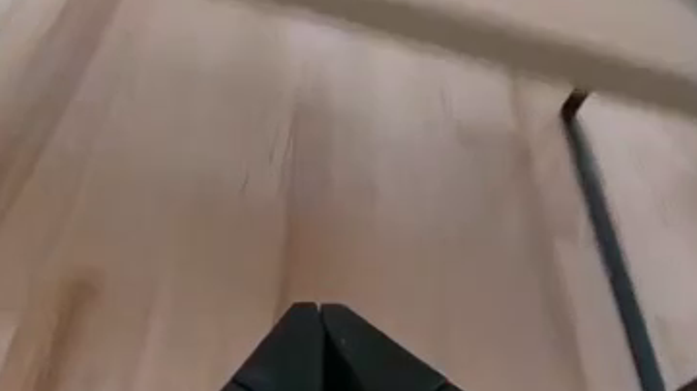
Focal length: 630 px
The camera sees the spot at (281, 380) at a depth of 74 millimeters.
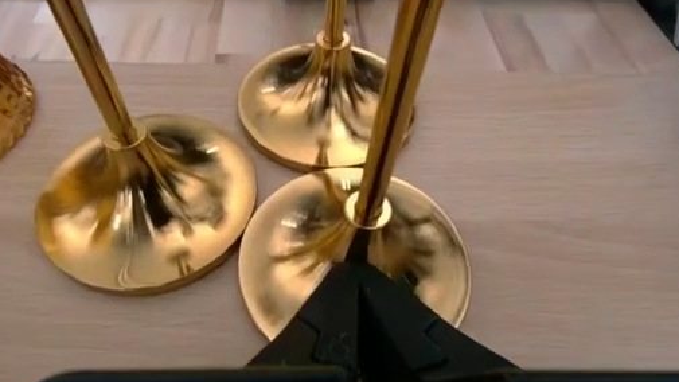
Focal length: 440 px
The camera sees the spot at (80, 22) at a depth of 86 millimeters.
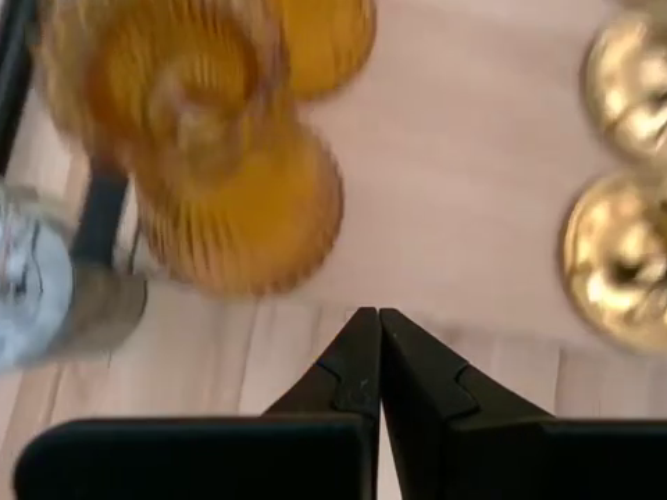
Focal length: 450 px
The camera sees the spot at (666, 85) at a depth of 166 millimeters.
